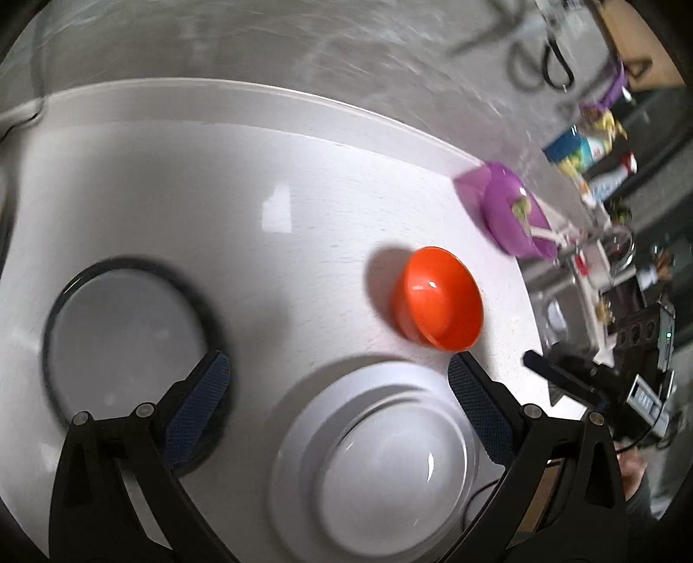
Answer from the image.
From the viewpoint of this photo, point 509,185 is 43 centimetres away.
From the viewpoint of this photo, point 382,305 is 26 centimetres away.
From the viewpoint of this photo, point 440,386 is 25 centimetres away.
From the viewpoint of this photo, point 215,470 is 14 centimetres away.
